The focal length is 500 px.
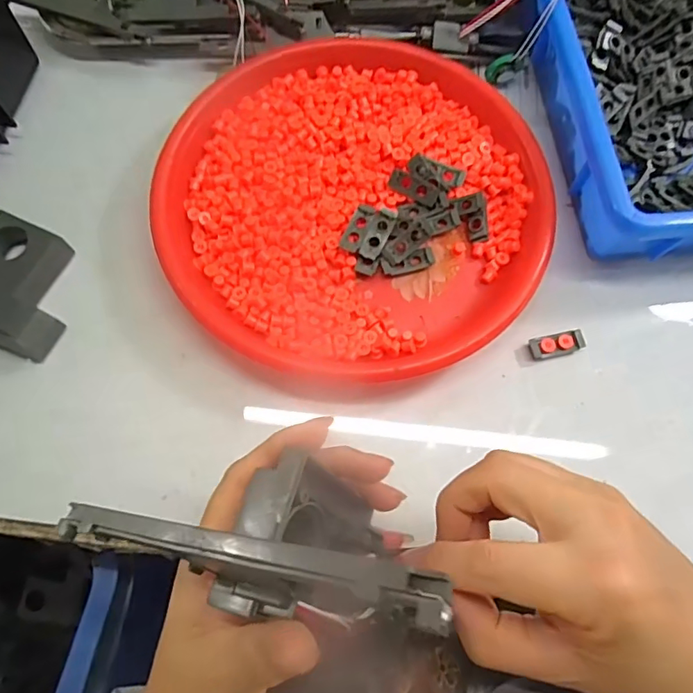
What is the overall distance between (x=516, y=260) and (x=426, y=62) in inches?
6.51

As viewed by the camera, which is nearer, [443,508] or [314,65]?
[443,508]

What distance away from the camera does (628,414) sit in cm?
31.6

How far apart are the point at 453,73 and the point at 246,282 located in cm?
21.8

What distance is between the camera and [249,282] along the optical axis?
0.329 m

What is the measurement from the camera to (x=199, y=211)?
339 mm

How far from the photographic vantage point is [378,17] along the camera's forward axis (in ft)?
1.297

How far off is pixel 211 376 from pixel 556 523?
0.720ft

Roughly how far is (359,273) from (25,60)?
30.3cm

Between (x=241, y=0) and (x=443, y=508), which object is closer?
(x=443, y=508)

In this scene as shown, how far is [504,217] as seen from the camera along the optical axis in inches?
13.71

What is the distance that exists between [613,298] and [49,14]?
1.541ft

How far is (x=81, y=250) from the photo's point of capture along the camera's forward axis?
1.134 ft

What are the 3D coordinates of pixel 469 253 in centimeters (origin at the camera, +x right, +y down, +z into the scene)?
(8.5, -6.4, 34.6)

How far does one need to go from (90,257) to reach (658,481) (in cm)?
39.6

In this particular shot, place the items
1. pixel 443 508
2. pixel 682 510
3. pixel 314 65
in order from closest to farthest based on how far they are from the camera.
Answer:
pixel 443 508 → pixel 682 510 → pixel 314 65

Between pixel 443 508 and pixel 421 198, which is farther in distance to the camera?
pixel 421 198

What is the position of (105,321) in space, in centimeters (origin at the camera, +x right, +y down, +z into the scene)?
(-15.8, -1.7, 32.8)

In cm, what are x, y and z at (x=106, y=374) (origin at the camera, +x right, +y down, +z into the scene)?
(-15.2, 1.8, 31.6)

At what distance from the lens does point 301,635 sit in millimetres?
156

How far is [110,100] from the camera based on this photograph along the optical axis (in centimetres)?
39.6

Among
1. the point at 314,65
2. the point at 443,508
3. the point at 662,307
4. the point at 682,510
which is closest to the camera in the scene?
the point at 443,508

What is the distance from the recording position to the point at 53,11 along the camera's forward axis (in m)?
0.384
